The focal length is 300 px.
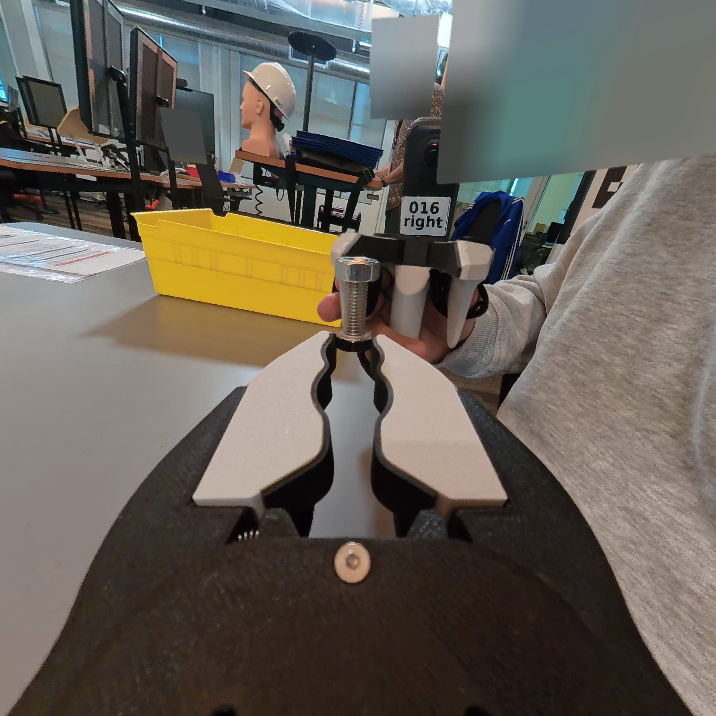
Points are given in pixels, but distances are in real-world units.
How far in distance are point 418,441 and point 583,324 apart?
0.23 meters

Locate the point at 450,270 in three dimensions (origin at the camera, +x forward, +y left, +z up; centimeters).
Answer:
(14.9, -4.6, 4.3)

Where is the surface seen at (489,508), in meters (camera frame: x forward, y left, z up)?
(0.062, -0.027, -0.031)

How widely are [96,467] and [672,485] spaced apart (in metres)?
0.33

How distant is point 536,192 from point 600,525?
491.6cm

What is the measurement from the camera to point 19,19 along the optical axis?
4741mm

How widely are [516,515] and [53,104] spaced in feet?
13.47

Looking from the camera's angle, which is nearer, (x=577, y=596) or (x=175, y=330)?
(x=577, y=596)

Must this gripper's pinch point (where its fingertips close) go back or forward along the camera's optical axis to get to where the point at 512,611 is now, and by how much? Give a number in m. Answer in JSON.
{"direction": "back", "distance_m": 0.100}

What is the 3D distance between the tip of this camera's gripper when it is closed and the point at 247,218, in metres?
0.51

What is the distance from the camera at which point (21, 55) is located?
193.27 inches

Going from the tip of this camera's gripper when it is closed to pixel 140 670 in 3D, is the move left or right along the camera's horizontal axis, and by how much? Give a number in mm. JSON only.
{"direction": "left", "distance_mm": 27}

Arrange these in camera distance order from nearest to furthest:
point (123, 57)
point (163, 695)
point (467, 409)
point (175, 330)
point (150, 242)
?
point (163, 695), point (467, 409), point (175, 330), point (150, 242), point (123, 57)

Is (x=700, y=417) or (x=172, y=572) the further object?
(x=700, y=417)

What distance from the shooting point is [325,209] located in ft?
8.34

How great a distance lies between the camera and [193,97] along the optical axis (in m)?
4.74

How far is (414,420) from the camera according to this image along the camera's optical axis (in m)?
0.08

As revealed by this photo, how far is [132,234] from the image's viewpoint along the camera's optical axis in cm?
286.5

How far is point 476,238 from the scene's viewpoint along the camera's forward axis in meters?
2.40

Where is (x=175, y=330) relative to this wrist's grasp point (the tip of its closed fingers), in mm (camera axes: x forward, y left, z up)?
(207, 211, 23)

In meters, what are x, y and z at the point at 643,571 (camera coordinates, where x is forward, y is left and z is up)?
(0.153, -0.145, -0.108)

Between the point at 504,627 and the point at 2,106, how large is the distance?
16.965 feet

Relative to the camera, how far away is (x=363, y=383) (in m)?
0.33

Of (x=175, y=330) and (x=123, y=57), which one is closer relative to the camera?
(x=175, y=330)

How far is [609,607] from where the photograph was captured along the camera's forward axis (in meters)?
0.05

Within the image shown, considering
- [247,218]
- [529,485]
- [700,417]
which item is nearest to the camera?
[529,485]

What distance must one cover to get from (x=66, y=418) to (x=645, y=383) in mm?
386
